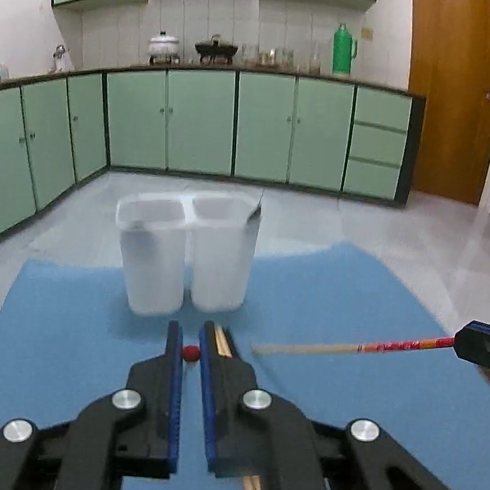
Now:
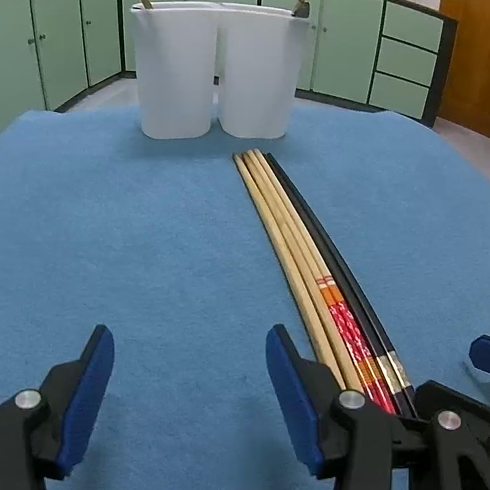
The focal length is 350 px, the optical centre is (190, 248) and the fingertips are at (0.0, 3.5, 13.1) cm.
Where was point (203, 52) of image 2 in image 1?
[174, 253]
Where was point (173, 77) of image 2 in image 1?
[151, 272]
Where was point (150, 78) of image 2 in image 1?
[136, 270]
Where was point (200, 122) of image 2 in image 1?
[174, 300]
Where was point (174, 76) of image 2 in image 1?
[151, 272]
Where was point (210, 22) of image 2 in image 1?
[182, 230]
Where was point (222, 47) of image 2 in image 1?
[192, 245]
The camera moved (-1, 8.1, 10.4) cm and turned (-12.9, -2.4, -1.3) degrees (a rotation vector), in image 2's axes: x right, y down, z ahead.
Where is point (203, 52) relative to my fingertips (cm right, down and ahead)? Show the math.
Same point in image 1: (174, 253)
Lens distortion: too large to triangulate
Depth by eye ~ 25.1 cm
Right of the camera ~ 1.0 cm
Down from the camera ~ -15.9 cm
From the fingertips = (right, down, depth) - fingertips = (1.0, -15.9, 25.1) - (0.0, 3.5, 13.1) = (1.0, -19.4, 12.0) cm
Between the fingers? no
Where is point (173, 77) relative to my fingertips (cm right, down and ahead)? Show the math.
Same point in image 1: (151, 272)
Lens distortion: too large to triangulate
Depth by eye ~ 26.3 cm
Right of the camera ~ -1.4 cm
Down from the camera ~ -14.0 cm
From the fingertips = (right, down, depth) - fingertips = (-1.4, -14.0, 26.3) - (0.0, 3.5, 13.1) = (-1.4, -17.5, 13.2) cm
Between the fingers? no
